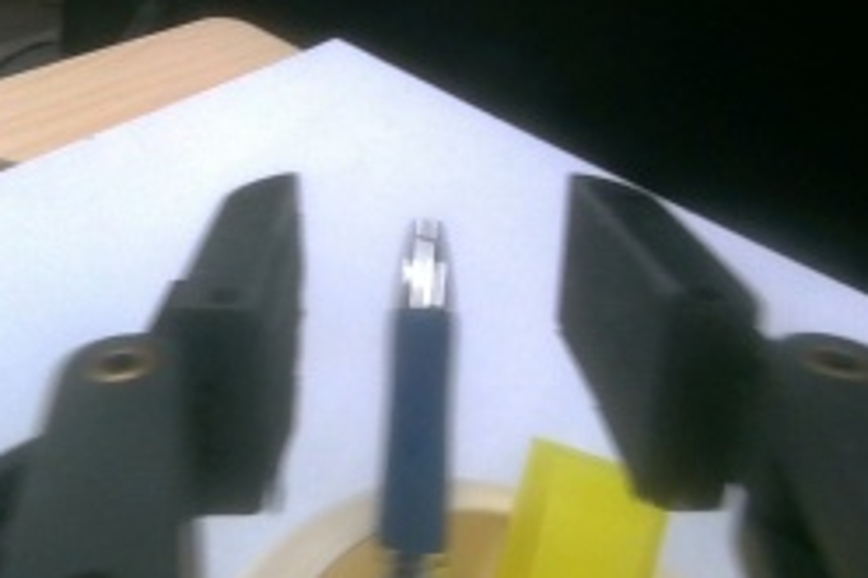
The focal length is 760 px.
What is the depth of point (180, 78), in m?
0.479
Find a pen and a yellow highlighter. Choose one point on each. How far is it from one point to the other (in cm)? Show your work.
Pen: at (414, 485), depth ≈ 11.7 cm
Yellow highlighter: at (579, 558), depth ≈ 11.9 cm
Offset across the image ≈ 2.9 cm
Depth offset = 11.9 − 11.7 = 0.2 cm
Distance = √(offset across the image² + depth offset²) = √(2.9² + 0.2²) = 2.9 cm
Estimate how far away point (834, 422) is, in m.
0.061
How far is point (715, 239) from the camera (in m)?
0.404
